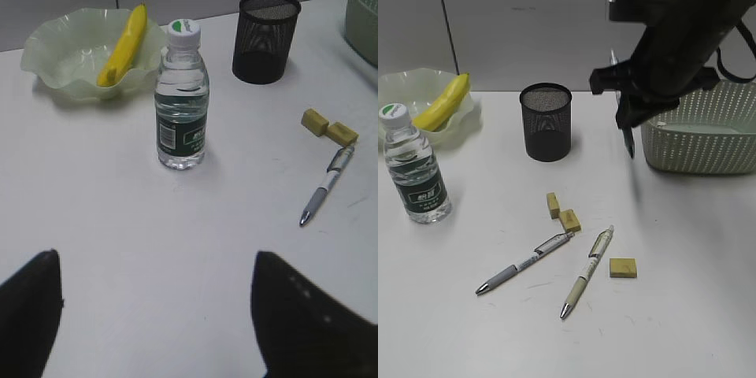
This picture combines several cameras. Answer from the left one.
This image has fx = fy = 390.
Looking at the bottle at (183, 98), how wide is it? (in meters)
0.056 meters

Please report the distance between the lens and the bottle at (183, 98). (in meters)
0.390 meters

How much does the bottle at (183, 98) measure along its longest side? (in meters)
0.170 meters

